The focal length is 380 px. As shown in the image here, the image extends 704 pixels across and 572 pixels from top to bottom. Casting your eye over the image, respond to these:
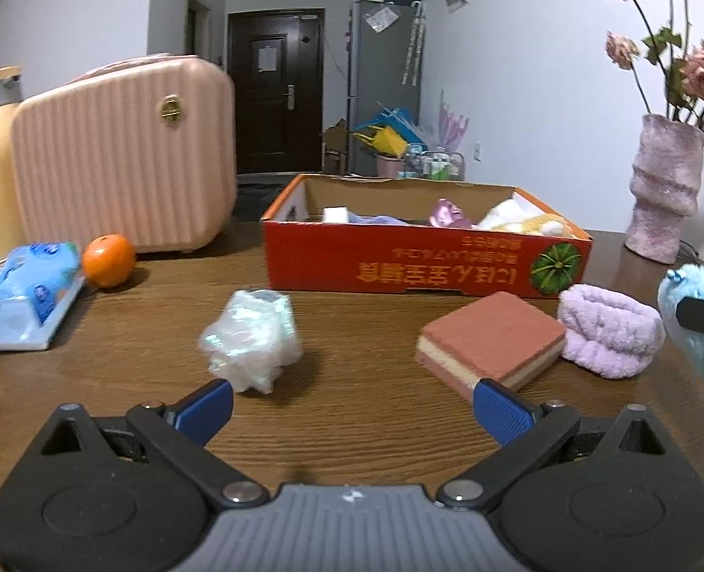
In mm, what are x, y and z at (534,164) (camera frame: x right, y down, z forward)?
(690, -463, 1260)

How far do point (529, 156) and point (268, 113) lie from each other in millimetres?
3795

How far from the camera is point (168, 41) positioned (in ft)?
7.40

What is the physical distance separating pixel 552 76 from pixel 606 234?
0.82 metres

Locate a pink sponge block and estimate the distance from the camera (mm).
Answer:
(493, 346), 240 mm

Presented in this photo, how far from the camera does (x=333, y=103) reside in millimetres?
4286

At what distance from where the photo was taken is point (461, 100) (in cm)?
191.3

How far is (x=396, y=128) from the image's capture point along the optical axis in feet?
8.04

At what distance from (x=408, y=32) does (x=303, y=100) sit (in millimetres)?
2072

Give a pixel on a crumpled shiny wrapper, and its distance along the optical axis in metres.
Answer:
(251,341), 0.211 metres

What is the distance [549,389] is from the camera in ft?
0.80

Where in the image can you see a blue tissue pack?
[23,290]

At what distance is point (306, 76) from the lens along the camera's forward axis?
4.09 meters

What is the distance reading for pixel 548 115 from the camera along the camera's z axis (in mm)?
1116

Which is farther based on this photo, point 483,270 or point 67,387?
point 483,270

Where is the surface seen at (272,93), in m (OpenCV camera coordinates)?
(-0.974, -2.364, 4.145)

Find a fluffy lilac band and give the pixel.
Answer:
(609, 331)

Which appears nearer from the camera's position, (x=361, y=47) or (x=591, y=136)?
(x=591, y=136)

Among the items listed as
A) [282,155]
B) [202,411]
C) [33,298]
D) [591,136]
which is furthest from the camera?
[282,155]

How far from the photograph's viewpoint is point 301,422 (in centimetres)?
22.0

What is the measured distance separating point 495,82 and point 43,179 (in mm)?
1747
